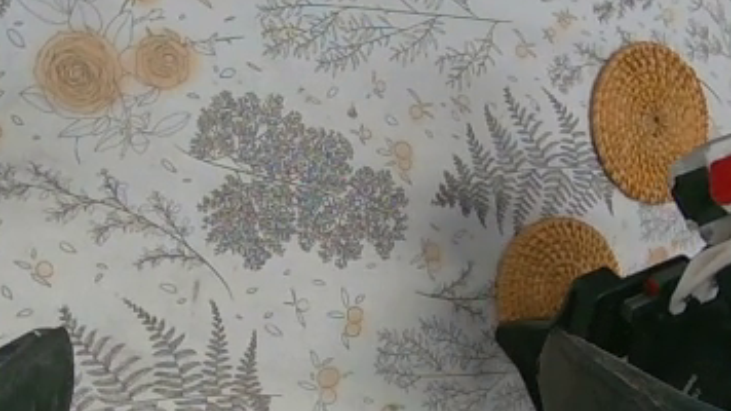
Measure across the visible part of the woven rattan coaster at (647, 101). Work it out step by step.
Actual span ≈ 10.6 cm
Edge pixels: (649, 44), (649, 202)
Span in the image = 202 - 44 = 158 px
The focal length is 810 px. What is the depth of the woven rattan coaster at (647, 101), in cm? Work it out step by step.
Distance from the camera = focal length * actual span / span in the image = 810 * 10.6 / 158 = 54.3 cm
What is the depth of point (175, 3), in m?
0.40
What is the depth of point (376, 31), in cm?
44.6
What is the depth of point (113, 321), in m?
0.38
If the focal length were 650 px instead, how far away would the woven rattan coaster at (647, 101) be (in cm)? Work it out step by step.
Distance from the camera = focal length * actual span / span in the image = 650 * 10.6 / 158 = 43.6 cm
